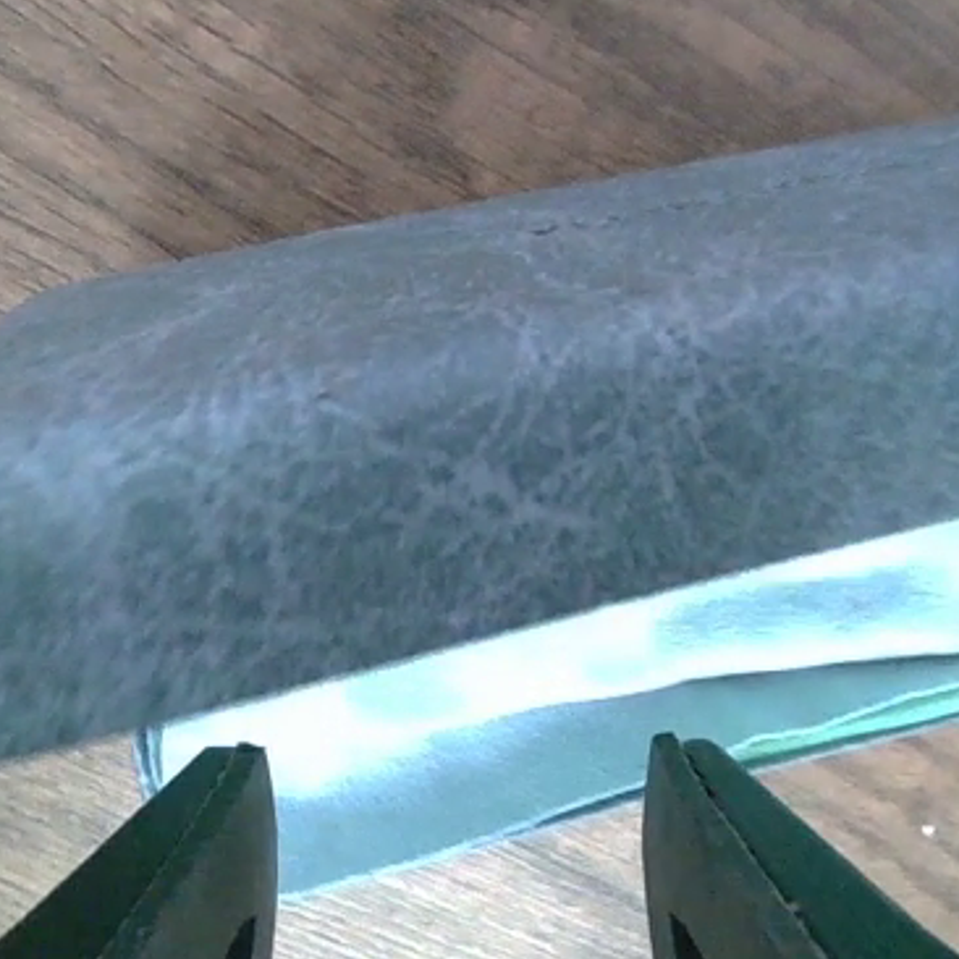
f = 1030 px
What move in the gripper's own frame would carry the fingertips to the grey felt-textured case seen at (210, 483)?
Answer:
1.3 centimetres left, 4.7 centimetres up, 2.6 centimetres back
